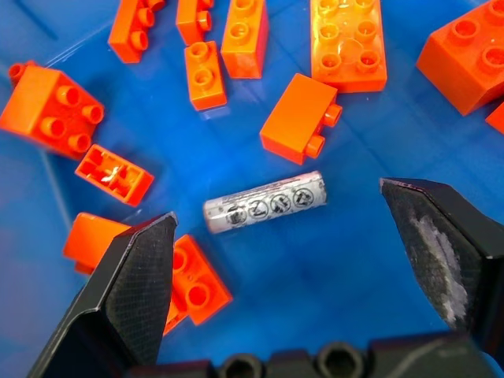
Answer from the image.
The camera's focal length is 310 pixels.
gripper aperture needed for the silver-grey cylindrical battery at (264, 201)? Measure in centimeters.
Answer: 1.4 cm
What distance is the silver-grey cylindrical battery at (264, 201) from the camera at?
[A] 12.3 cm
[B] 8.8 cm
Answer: A
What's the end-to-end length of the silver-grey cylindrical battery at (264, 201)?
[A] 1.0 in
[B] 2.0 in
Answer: B
